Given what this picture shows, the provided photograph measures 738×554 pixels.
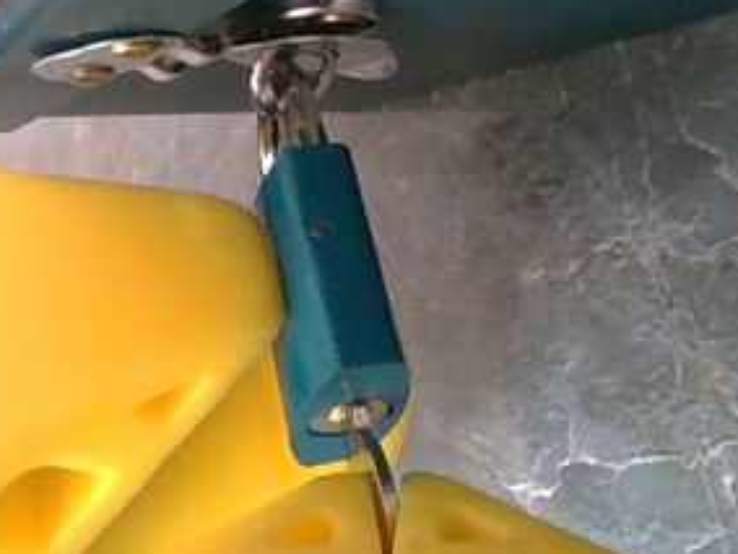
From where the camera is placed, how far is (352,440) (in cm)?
10.0

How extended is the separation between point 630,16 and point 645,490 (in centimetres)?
6.0

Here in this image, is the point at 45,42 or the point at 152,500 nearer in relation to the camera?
the point at 45,42

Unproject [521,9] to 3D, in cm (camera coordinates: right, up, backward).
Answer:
(1.5, 2.7, -10.0)

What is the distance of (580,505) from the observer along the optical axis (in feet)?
0.464

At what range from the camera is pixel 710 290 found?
11.8 cm

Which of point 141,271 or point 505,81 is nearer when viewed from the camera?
point 141,271

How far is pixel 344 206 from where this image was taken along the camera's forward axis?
0.098 m

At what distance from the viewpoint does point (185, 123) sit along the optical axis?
26.8 cm

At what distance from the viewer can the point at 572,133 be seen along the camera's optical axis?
0.135m

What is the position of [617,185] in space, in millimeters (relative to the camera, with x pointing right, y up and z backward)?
(32, 12, -129)

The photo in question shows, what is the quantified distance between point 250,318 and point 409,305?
84 millimetres

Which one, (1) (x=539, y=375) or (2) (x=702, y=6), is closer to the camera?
(2) (x=702, y=6)

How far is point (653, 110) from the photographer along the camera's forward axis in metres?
0.122

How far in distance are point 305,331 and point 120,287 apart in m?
0.017

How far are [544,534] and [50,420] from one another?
0.040 m

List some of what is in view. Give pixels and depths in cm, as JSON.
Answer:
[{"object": "hasp", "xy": [211, 50], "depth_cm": 10.2}]

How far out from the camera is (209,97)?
0.461 feet
